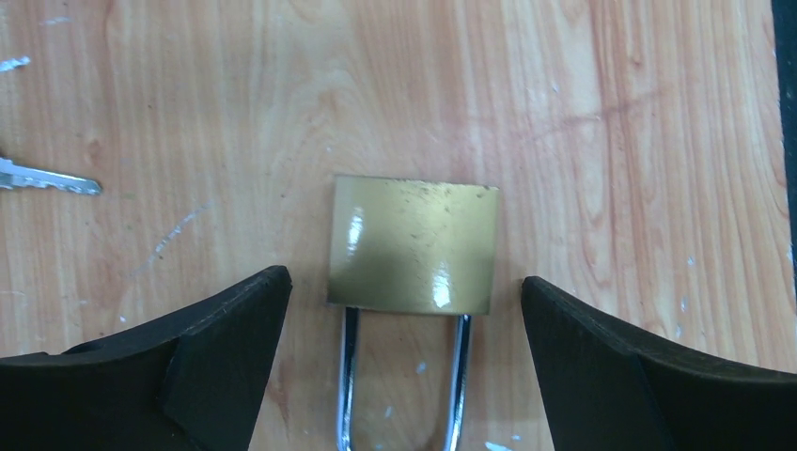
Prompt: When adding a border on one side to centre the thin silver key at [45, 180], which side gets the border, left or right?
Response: left

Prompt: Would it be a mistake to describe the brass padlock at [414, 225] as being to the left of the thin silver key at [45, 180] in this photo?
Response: yes

